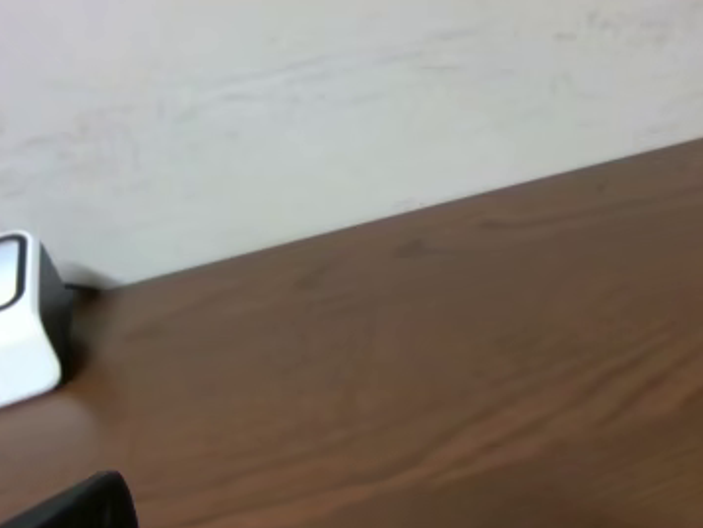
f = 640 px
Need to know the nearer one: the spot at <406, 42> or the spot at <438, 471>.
The spot at <438, 471>
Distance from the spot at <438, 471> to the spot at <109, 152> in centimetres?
Roughly 40.5 cm
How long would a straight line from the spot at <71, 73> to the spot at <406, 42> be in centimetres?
Roughly 27.2 cm
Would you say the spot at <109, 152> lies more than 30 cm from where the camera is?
Yes
